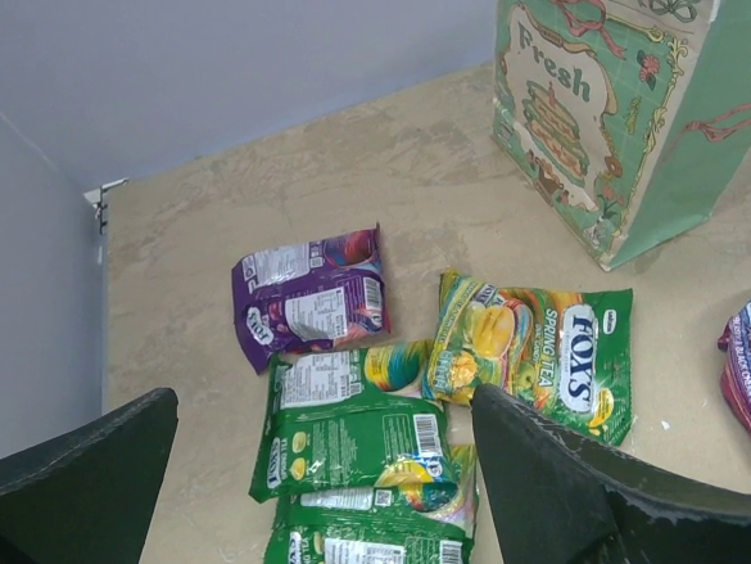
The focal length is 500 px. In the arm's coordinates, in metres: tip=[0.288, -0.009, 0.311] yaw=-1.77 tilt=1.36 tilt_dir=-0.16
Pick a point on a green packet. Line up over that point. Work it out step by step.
Green packet: pixel (351, 551)
Where the gripper would land: (408, 520)
Gap right in the image: about -0.044 m
Gap up in the image: about -0.020 m
Image right, in the arm's axes = (cos(yaw), sin(yaw)) = (cos(-1.77), sin(-1.77)) = (-0.198, -0.980)
Image up, in the arm's axes = (-sin(yaw), cos(yaw)) = (0.980, -0.198)
Move = gap right * image right + gap up * image up = -0.044 * (-0.198, -0.980) + (-0.020) * (0.980, -0.198) = (-0.011, 0.047) m
Goal = tip + move = (0.288, -0.009) + (-0.011, 0.047) = (0.277, 0.038) m
Distance to move = sqrt((-0.011)^2 + 0.047^2) = 0.048 m
Lined up before moving (within 0.02 m)? 0.048 >= 0.02, so no
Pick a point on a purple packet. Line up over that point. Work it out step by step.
Purple packet: pixel (311, 296)
Where the gripper would land: (408, 520)
Gap right in the image: about -0.080 m
Gap up in the image: about 0.202 m
Image right, in the arm's axes = (cos(yaw), sin(yaw)) = (cos(-1.77), sin(-1.77)) = (-0.198, -0.980)
Image up, in the arm's axes = (-sin(yaw), cos(yaw)) = (0.980, -0.198)
Move = gap right * image right + gap up * image up = -0.080 * (-0.198, -0.980) + 0.202 * (0.980, -0.198) = (0.214, 0.038) m
Goal = tip + move = (0.288, -0.009) + (0.214, 0.038) = (0.502, 0.029) m
Distance to move = sqrt(0.214^2 + 0.038^2) = 0.217 m
Lined up before moving (within 0.02 m)? 0.217 >= 0.02, so no
